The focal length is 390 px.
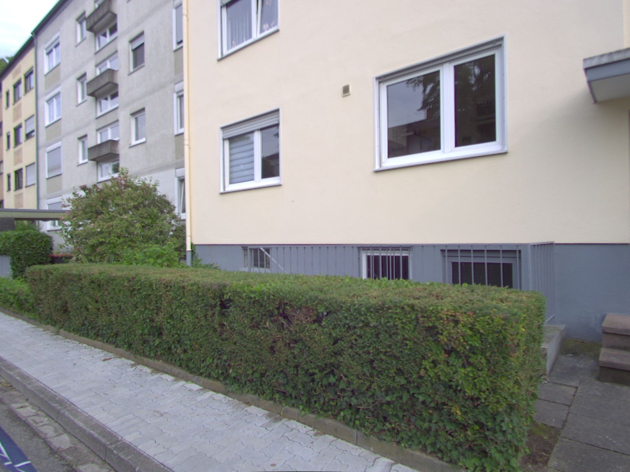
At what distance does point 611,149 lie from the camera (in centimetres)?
415

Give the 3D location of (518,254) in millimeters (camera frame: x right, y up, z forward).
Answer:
(2356, -205, 4636)

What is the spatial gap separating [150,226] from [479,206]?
7.27 metres

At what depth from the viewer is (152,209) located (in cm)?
906

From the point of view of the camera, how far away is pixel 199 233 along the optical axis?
8697 millimetres

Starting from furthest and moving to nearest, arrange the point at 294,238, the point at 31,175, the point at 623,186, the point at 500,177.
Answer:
1. the point at 31,175
2. the point at 294,238
3. the point at 500,177
4. the point at 623,186

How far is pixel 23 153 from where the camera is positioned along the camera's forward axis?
2346cm

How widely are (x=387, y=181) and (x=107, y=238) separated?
20.5 feet

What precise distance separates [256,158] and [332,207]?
7.03ft

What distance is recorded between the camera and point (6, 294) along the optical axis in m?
8.30

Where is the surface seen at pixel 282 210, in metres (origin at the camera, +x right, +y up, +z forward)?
(-0.58, 0.45, 7.06)

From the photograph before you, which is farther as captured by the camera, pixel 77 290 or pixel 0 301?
pixel 0 301

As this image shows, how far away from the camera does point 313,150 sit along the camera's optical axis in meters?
6.58

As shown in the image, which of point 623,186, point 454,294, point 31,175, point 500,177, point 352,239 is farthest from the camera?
point 31,175

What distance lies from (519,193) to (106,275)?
16.7 ft

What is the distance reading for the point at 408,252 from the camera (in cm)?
569

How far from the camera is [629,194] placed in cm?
406

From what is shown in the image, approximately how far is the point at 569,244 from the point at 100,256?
8.54 meters

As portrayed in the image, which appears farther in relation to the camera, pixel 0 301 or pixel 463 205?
pixel 0 301

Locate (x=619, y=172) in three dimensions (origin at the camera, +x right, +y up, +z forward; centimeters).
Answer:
(309, 62, 410)

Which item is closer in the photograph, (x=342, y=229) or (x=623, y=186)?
(x=623, y=186)

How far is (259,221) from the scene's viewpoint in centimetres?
744

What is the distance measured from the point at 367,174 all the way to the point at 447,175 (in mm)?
1205
